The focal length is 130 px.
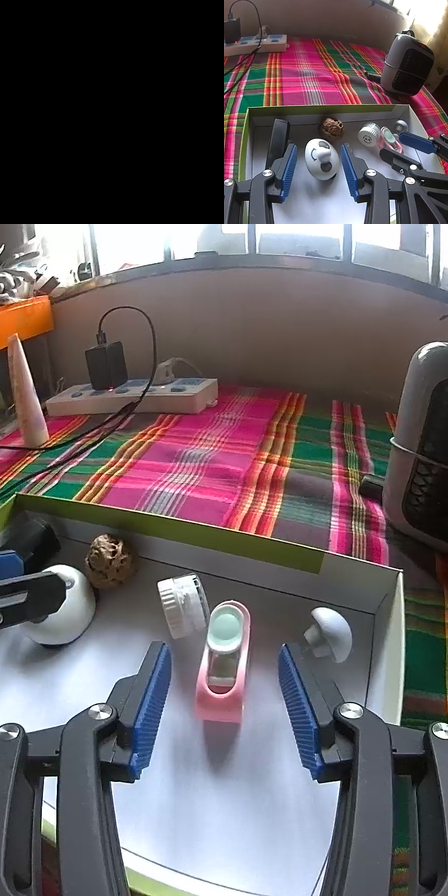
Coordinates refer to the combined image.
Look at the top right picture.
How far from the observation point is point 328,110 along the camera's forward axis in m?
0.160

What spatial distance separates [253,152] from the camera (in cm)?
12.3

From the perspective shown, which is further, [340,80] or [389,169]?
[340,80]

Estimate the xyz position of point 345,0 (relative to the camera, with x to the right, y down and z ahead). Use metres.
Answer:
(0.052, -0.408, 0.370)

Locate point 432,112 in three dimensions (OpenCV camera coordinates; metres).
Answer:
(0.268, 0.002, 0.299)

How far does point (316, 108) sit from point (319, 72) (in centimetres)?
13.0

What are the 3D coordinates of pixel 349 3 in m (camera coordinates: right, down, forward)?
(0.066, -0.403, 0.382)

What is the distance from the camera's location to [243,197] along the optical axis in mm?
54

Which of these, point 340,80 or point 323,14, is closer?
point 340,80

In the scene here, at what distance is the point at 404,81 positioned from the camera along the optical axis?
252 millimetres

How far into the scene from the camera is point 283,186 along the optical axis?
6.9cm

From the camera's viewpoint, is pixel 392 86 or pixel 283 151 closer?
pixel 283 151

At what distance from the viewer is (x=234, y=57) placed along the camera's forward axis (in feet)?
0.767

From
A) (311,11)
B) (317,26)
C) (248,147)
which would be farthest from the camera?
(317,26)

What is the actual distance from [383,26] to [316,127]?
571 mm

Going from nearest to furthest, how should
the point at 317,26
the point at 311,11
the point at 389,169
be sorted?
the point at 389,169 < the point at 311,11 < the point at 317,26

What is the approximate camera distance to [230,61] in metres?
0.222

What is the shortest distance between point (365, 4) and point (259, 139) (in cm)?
57.4

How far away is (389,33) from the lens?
524 millimetres

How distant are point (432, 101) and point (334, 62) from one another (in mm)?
329

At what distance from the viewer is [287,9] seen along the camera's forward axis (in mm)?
331

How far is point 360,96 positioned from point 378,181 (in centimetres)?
18.4

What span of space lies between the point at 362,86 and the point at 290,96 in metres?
0.145
